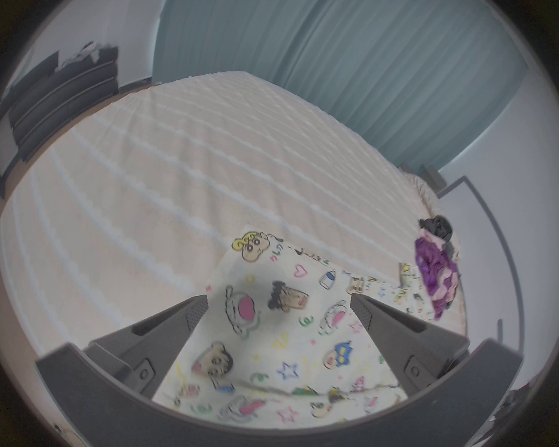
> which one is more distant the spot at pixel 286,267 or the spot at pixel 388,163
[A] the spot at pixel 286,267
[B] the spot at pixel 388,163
B
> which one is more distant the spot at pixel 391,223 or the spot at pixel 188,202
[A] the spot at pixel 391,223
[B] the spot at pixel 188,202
A
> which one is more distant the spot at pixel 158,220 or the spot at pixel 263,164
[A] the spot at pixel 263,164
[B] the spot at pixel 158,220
A
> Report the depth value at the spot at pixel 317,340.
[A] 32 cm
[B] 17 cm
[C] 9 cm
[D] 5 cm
B
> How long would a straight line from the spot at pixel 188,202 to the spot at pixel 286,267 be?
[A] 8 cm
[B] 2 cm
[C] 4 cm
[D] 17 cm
D
